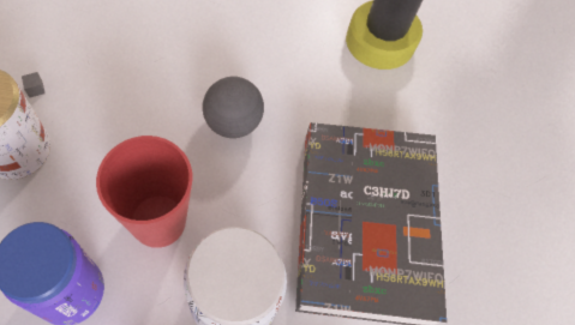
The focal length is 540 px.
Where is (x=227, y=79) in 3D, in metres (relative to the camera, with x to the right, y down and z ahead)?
(-0.063, -0.086, 0.557)

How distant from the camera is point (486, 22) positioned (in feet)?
2.31

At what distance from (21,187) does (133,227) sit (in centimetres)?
18.7

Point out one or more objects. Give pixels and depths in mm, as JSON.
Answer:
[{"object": "cup", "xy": [147, 188], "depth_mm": 535}, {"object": "ball", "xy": [233, 107], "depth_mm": 542}, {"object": "block", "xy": [33, 84], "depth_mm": 577}, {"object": "book", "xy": [371, 227], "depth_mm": 533}]

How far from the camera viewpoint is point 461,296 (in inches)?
21.72

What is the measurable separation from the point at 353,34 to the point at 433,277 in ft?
0.94

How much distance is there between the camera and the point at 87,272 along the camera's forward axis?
43.9cm

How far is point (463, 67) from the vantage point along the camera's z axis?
0.67m

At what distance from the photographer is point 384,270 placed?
1.695 ft

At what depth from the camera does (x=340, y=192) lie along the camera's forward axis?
21.46 inches

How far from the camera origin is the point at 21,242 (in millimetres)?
404

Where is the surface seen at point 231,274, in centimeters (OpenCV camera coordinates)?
(-4.6, 8.9, 42.8)

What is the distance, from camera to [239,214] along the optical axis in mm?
561
